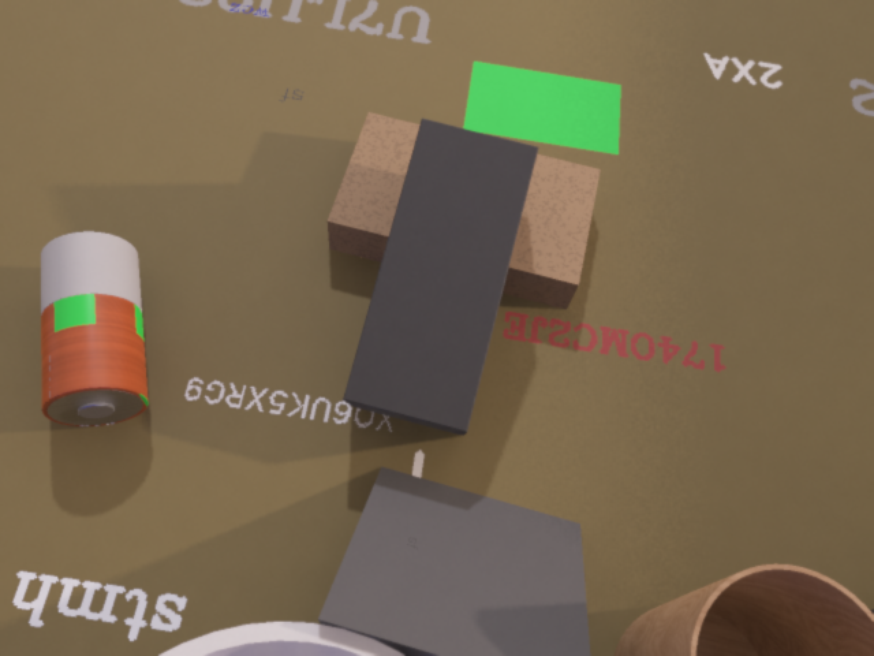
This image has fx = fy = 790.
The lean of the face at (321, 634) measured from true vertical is 89 degrees.
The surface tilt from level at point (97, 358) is 19 degrees.
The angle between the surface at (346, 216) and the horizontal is 1 degree.
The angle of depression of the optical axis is 63 degrees.
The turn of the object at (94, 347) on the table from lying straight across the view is 77 degrees.
